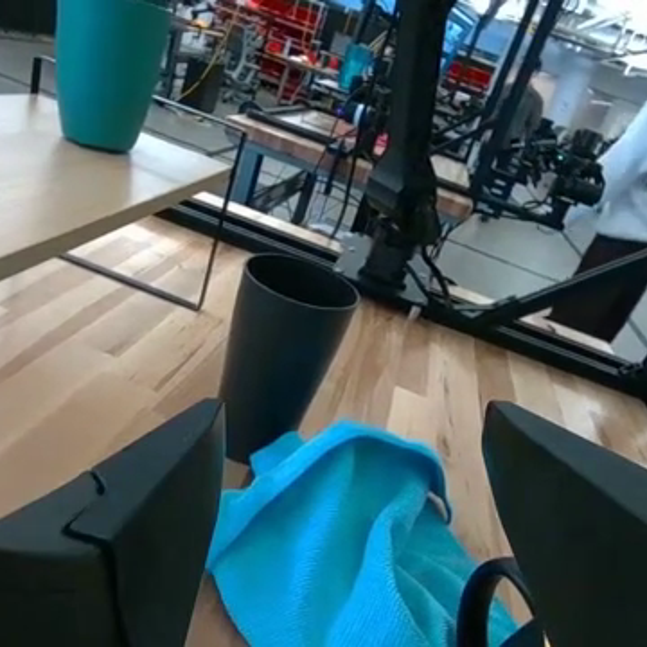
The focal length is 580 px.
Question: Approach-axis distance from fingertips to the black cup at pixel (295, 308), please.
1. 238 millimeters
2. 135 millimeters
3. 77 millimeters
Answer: 1.

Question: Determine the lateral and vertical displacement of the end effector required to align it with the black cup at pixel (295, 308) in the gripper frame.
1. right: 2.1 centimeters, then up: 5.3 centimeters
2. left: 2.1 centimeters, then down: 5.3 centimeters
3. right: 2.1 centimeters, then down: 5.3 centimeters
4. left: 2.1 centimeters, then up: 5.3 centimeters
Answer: 2.

